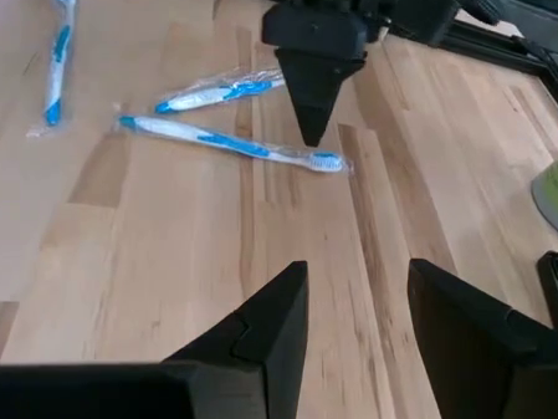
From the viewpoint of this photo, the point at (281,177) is 35 centimetres away.
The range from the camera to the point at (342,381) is 25 centimetres.
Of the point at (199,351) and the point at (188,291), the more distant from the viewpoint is the point at (188,291).
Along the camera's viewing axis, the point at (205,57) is 42 centimetres out.
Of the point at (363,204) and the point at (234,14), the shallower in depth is the point at (363,204).
